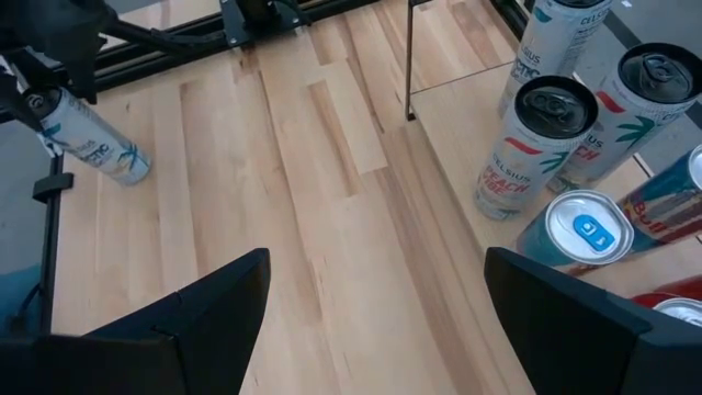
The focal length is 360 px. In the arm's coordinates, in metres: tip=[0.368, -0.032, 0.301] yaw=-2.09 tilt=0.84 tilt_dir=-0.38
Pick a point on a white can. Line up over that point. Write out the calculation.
White can: pixel (566, 20)
Going straight down, the gripper lands at: (399, 345)
Gap right in the picture ≈ 0.154 m
Gap up in the picture ≈ 0.232 m
Picture right, in the arm's axes = (cos(yaw), sin(yaw)) = (cos(-2.09), sin(-2.09)) = (-0.496, -0.868)
Picture up, in the arm's axes = (-sin(yaw), cos(yaw)) = (0.868, -0.496)
Move = gap right × picture right + gap up × picture up = 0.154 × (-0.496, -0.868) + 0.232 × (0.868, -0.496) = (0.125, -0.249) m
Target = tip + move = (0.368, -0.032) + (0.125, -0.249) = (0.493, -0.281) m
Length of the move = √(0.125² + (-0.249)²) = 0.279 m
Lined up before the move (within 0.02 m)? 0.279 ≥ 0.02, so no
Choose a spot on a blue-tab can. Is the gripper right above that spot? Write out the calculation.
Blue-tab can: pixel (578, 234)
Going straight down, the gripper lands at: (399, 345)
Gap right in the picture ≈ 0.124 m
Gap up in the picture ≈ 0.053 m
Picture right, in the arm's axes = (cos(yaw), sin(yaw)) = (cos(-2.09), sin(-2.09)) = (-0.496, -0.868)
Picture up, in the arm's axes = (-sin(yaw), cos(yaw)) = (0.868, -0.496)
Move = gap right × picture right + gap up × picture up = 0.124 × (-0.496, -0.868) + 0.053 × (0.868, -0.496) = (-0.015, -0.134) m
Target = tip + move = (0.368, -0.032) + (-0.015, -0.134) = (0.353, -0.166) m
Length of the move = √((-0.015)² + (-0.134)²) = 0.135 m
Lined up (within 0.02 m)? 0.135 ≥ 0.02, so no
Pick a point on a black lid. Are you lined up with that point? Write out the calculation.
Black lid: pixel (659, 66)
Going straight down, the gripper lands at: (399, 345)
Gap right in the picture ≈ 0.196 m
Gap up in the picture ≈ 0.165 m
Picture right, in the arm's axes = (cos(yaw), sin(yaw)) = (cos(-2.09), sin(-2.09)) = (-0.496, -0.868)
Picture up, in the arm's axes = (-sin(yaw), cos(yaw)) = (0.868, -0.496)
Move = gap right × picture right + gap up × picture up = 0.196 × (-0.496, -0.868) + 0.165 × (0.868, -0.496) = (0.046, -0.252) m
Target = tip + move = (0.368, -0.032) + (0.046, -0.252) = (0.414, -0.284) m
Length of the move = √(0.046² + (-0.252)²) = 0.256 m
Lined up (within 0.02 m)? 0.256 ≥ 0.02, so no
